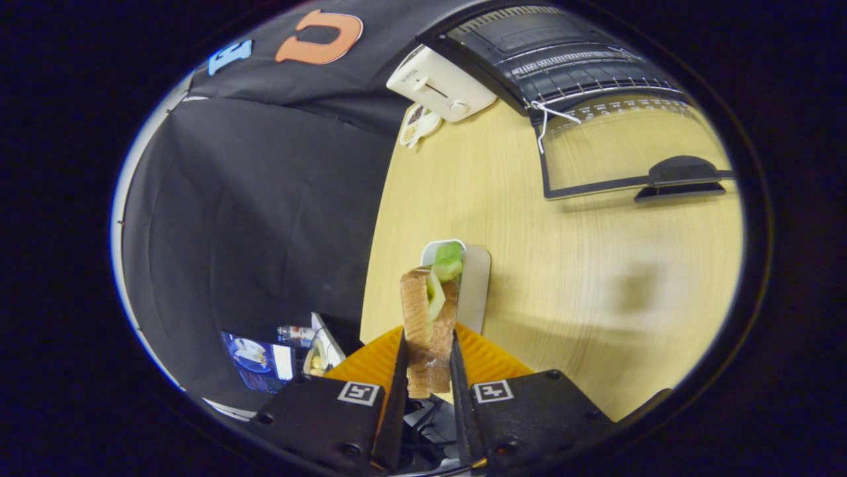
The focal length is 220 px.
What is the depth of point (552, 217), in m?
0.174
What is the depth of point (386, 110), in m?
0.590
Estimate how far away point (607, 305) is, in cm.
12.0
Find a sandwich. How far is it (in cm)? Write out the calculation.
Position in the image: (421, 332)
Endpoints: (403, 320), (455, 320)
Size in the image = 455 - 403 = 52 px
Real size ≈ 3.0 cm
Distance = focal length · real size / size in the image = 220 · 3.0 / 52 = 12.7 cm
